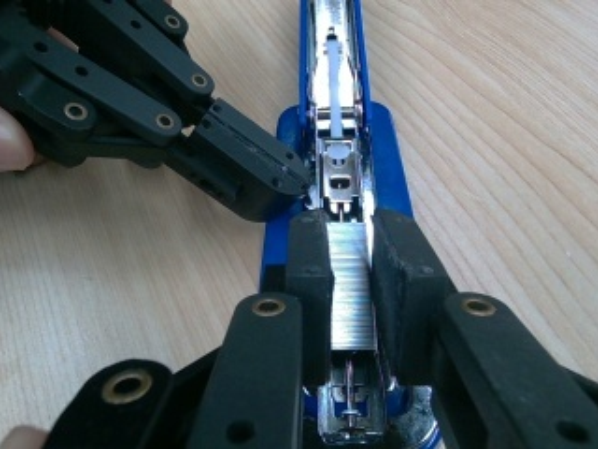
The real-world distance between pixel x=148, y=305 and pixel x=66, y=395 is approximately 0.037 m.
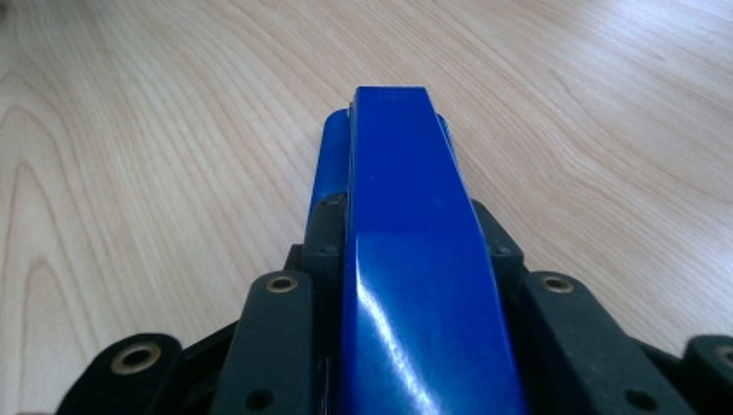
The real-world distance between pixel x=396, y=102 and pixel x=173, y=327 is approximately 0.092 m.
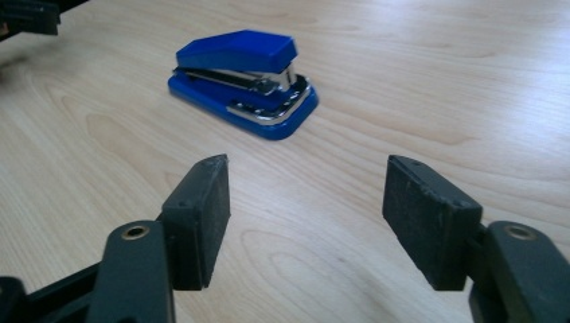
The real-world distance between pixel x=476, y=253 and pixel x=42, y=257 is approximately 0.222 m.
